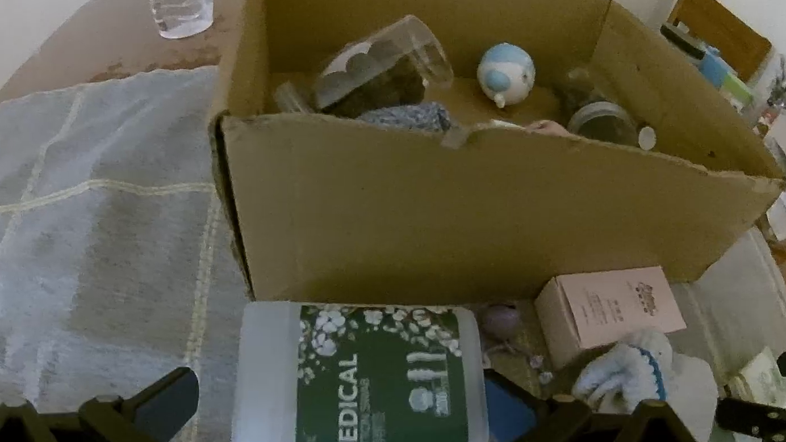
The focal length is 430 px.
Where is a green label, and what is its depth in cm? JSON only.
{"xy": [379, 393], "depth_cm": 12.2}
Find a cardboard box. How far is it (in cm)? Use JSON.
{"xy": [341, 211], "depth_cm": 13.0}
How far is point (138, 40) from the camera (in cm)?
34.6
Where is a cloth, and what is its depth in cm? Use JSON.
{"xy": [70, 268], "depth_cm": 18.7}
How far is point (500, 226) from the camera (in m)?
0.14
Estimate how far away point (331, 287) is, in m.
0.17
